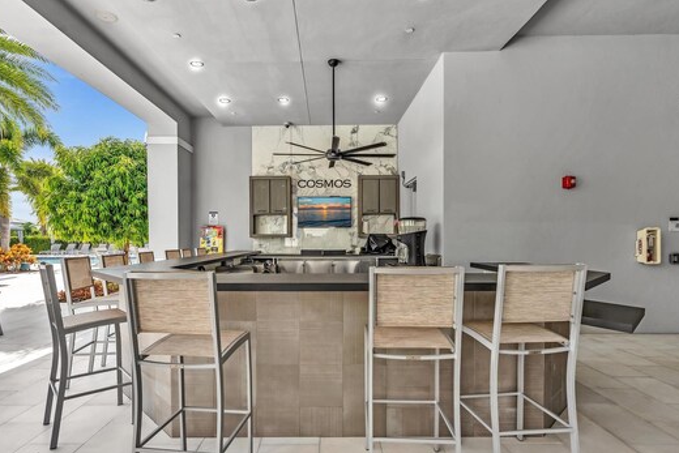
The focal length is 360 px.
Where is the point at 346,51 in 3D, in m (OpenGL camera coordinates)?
(0.07, 1.98, -4.22)

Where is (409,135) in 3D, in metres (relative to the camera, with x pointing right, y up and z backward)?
(1.13, 1.48, -6.05)

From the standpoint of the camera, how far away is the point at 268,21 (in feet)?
11.8

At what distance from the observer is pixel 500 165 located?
430 cm

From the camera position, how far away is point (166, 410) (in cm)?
207

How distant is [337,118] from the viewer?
6.63m

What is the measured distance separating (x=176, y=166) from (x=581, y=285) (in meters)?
6.19

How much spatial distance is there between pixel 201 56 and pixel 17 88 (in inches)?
192

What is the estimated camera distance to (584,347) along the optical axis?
3.96m

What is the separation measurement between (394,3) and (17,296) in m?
8.44

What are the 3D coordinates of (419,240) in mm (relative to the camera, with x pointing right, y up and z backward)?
(762, -149, -3484)

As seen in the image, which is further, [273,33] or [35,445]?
[273,33]

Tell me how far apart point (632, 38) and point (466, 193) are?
2.67 metres

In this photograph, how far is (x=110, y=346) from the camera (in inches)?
145

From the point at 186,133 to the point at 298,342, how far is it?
5.82 metres

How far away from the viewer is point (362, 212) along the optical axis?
22.3 feet

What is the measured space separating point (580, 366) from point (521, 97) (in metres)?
2.95

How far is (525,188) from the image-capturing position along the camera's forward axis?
14.1 feet

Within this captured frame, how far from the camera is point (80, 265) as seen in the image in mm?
2602

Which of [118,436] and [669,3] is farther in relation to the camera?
[669,3]

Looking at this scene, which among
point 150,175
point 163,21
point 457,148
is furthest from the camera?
point 150,175

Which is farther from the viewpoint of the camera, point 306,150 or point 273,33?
point 306,150

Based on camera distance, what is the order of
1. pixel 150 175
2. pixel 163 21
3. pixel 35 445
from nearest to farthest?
pixel 35 445 < pixel 163 21 < pixel 150 175
